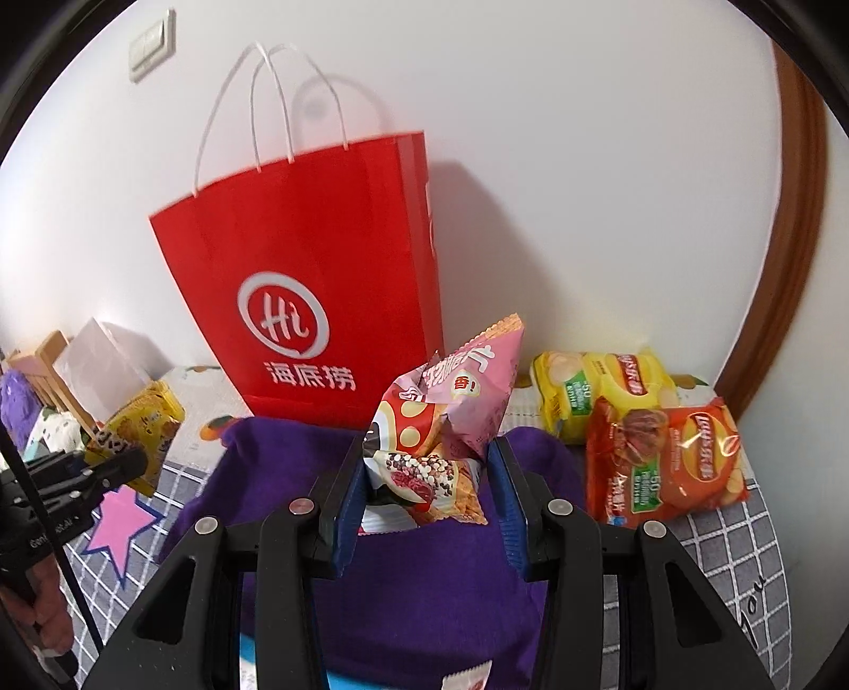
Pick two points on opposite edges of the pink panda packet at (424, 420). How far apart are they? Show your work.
Real size: about 4.2 cm
Opposite edges: (376, 411), (495, 435)
Size in the image = sqrt((495 - 376)^2 + (435 - 411)^2) = 121 px
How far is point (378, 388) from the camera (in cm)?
27.9
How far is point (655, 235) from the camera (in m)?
0.277
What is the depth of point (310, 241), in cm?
19.2
